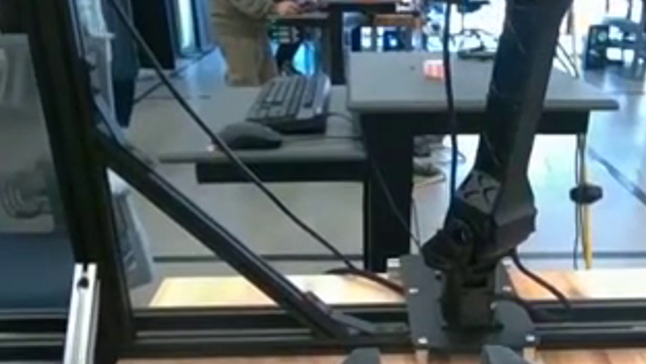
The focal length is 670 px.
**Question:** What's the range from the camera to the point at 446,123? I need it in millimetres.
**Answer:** 1165 millimetres

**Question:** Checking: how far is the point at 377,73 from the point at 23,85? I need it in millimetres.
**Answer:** 1227 millimetres

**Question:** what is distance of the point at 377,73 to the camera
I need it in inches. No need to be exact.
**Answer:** 55 inches

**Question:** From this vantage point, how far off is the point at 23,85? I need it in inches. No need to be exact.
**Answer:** 83 inches

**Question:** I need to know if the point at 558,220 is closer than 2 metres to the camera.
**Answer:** No

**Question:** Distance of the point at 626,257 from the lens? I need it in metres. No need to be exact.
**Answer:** 2.77 metres

